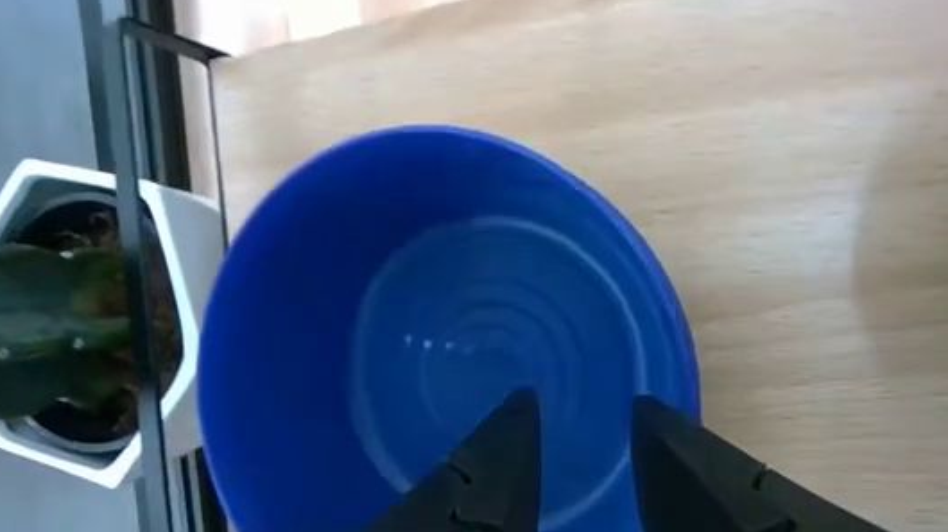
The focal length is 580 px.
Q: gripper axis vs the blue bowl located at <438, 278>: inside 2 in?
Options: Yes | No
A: Yes
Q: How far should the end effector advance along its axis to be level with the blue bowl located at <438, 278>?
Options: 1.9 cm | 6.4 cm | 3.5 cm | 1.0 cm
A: 6.4 cm
